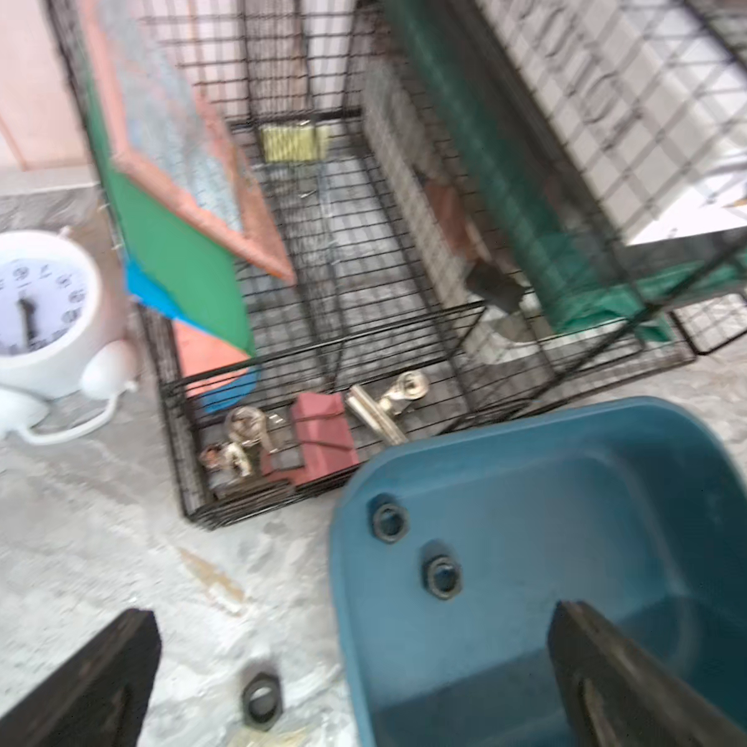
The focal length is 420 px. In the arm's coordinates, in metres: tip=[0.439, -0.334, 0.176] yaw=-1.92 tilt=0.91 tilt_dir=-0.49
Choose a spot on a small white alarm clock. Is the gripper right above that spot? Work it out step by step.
Small white alarm clock: at (26, 309)
Spot straight below the gripper: (306, 599)
Gap right in the picture: about -0.166 m
Gap up in the picture: about 0.142 m
Picture right, in the arm's axes = (cos(yaw), sin(yaw)) = (cos(-1.92), sin(-1.92)) = (-0.342, -0.940)
Picture up, in the arm's axes = (-sin(yaw), cos(yaw)) = (0.940, -0.342)
Move = gap right * picture right + gap up * picture up = -0.166 * (-0.342, -0.940) + 0.142 * (0.940, -0.342) = (0.190, 0.107) m
Target = tip + move = (0.439, -0.334) + (0.190, 0.107) = (0.629, -0.227) m
Length of the move = sqrt(0.190^2 + 0.107^2) = 0.218 m
Lined up (within 0.02 m)? 0.218 >= 0.02, so no
